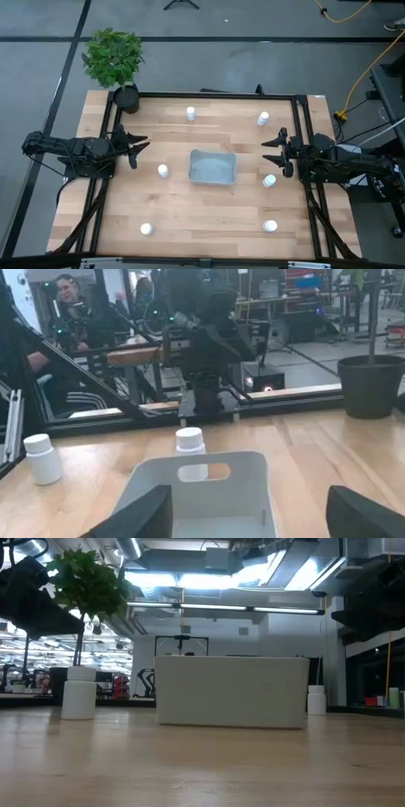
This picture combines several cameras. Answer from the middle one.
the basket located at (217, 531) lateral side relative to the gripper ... left
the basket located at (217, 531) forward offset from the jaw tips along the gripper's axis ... 26 cm
